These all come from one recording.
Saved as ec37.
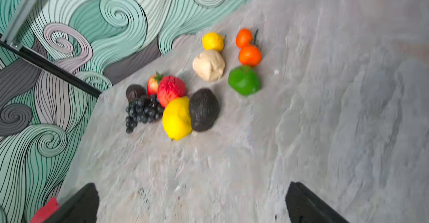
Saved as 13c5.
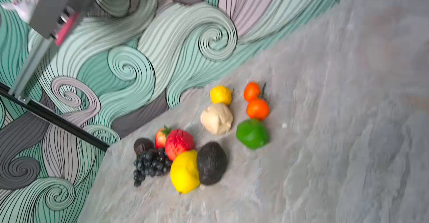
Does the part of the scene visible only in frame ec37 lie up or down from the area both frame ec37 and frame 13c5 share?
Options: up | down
down
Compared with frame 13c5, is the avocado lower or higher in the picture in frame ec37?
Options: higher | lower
higher
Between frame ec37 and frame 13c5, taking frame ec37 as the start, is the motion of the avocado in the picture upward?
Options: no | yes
no
